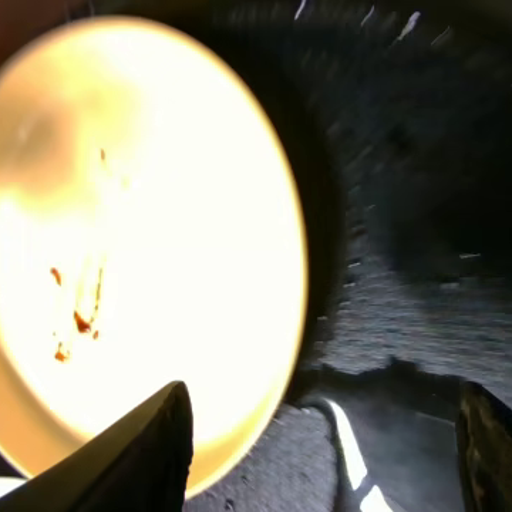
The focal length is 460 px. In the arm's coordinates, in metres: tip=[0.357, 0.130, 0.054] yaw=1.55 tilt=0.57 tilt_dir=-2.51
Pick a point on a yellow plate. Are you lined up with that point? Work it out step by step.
Yellow plate: pixel (125, 214)
Where the gripper would land: (385, 363)
Gap right in the image: about -0.107 m
Gap up in the image: about 0.052 m
Image right, in the arm's axes = (cos(yaw), sin(yaw)) = (cos(1.55), sin(1.55)) = (0.021, 1.000)
Image up, in the arm's axes = (-sin(yaw), cos(yaw)) = (-1.000, 0.021)
Move = gap right * image right + gap up * image up = -0.107 * (0.021, 1.000) + 0.052 * (-1.000, 0.021) = (-0.054, -0.106) m
Goal = tip + move = (0.357, 0.130) + (-0.054, -0.106) = (0.303, 0.024) m
Distance to move = sqrt((-0.054)^2 + (-0.106)^2) = 0.119 m
Lined up (within 0.02 m)? 0.119 >= 0.02, so no
